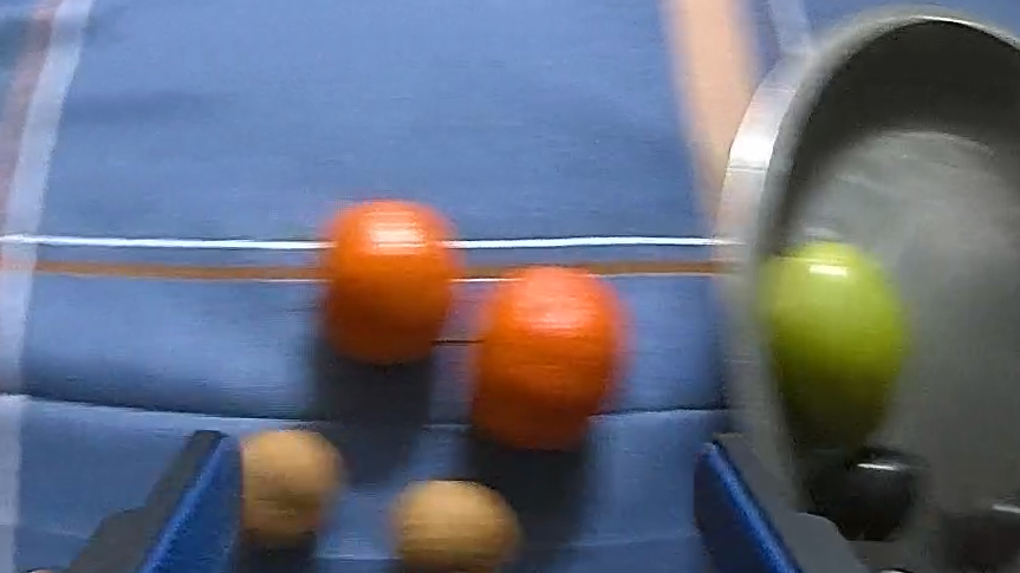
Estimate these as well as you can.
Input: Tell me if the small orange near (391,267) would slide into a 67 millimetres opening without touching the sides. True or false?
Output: True.
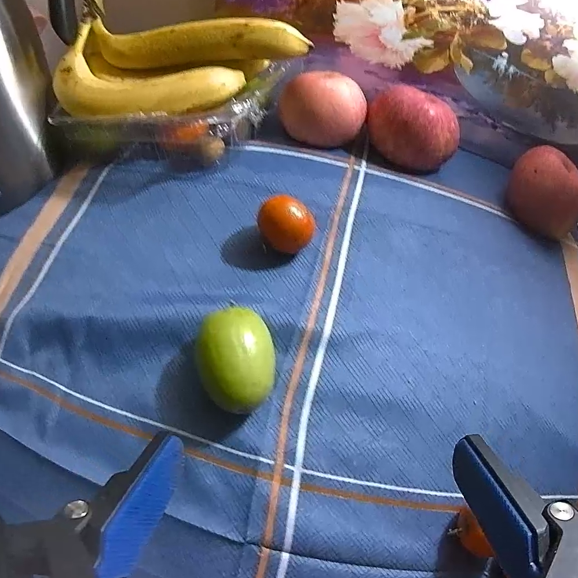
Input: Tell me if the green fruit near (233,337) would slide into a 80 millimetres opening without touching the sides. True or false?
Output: True.
